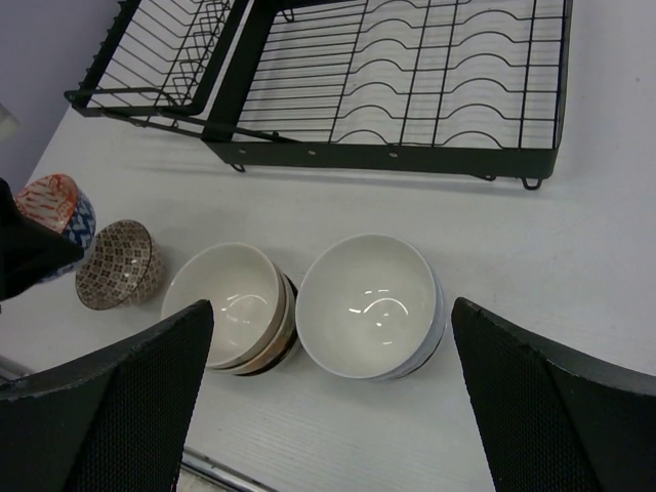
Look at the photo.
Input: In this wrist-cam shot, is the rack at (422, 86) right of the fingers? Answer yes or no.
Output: Yes
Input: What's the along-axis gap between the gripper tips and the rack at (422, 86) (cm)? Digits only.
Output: 39.2
